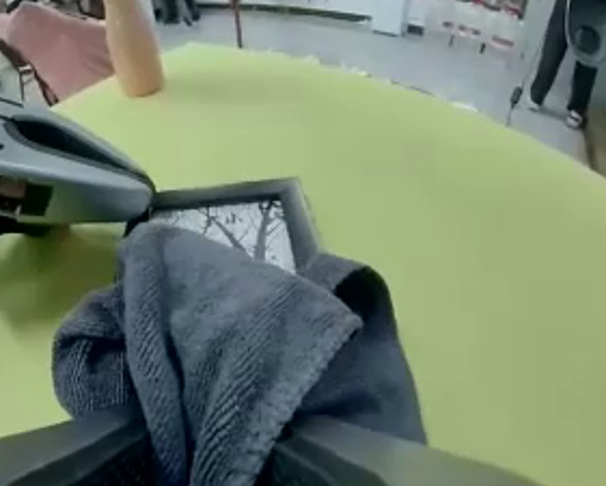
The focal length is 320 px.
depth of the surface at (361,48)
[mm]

The depth is 2798 mm.

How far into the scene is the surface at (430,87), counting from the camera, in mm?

2326 mm or so.

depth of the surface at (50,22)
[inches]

I'd say 39.5 in.

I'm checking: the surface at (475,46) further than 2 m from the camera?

Yes

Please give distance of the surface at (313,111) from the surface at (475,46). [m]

My estimate is 3.444 m.

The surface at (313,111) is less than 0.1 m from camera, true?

No

